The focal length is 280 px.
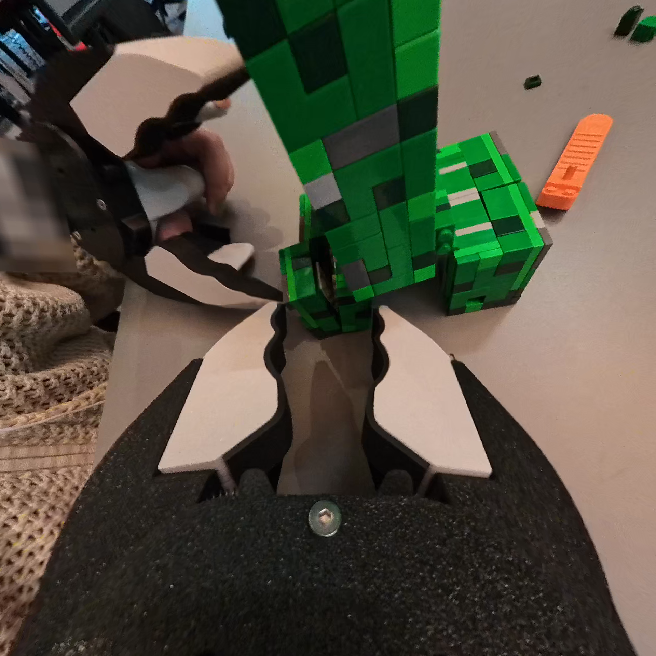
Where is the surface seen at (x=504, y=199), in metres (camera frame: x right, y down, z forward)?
(0.072, -0.053, 0.113)

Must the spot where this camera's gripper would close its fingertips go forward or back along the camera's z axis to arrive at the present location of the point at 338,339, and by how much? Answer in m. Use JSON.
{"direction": "forward", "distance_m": 0.020}

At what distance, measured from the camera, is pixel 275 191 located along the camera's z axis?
23.4 cm

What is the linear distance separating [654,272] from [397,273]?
127 mm

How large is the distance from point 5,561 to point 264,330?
22.0cm

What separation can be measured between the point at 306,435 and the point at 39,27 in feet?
13.985

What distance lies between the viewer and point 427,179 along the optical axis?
0.239ft

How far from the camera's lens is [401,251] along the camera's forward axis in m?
0.094

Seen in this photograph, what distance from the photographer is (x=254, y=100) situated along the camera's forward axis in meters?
0.306

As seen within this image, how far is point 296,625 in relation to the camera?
3.8 cm

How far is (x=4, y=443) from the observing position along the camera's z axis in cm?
17.8

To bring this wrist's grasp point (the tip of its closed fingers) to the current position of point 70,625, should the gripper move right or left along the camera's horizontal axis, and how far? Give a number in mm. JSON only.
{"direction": "left", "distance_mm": 36}

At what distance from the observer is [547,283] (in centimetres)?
13.9

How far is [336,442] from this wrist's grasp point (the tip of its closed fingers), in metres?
0.069

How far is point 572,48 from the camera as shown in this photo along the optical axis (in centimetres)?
19.3

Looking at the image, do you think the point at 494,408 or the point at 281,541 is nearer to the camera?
the point at 281,541

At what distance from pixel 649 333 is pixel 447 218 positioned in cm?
10.4

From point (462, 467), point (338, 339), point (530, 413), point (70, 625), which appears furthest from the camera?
point (338, 339)

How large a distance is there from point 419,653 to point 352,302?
10.9 cm

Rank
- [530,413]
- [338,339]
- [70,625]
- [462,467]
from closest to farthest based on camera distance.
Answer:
[70,625]
[462,467]
[530,413]
[338,339]

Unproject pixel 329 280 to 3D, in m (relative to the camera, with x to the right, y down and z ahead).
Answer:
(0.001, -0.024, 0.138)

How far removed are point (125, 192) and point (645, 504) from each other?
0.899ft

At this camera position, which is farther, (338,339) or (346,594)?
(338,339)

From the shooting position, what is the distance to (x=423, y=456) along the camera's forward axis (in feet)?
0.207

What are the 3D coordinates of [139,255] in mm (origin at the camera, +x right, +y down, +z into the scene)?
(-119, -46, 173)

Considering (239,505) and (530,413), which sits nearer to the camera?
(239,505)

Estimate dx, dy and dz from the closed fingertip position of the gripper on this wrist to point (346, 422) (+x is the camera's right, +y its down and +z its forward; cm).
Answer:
(0.9, 5.9, 0.0)
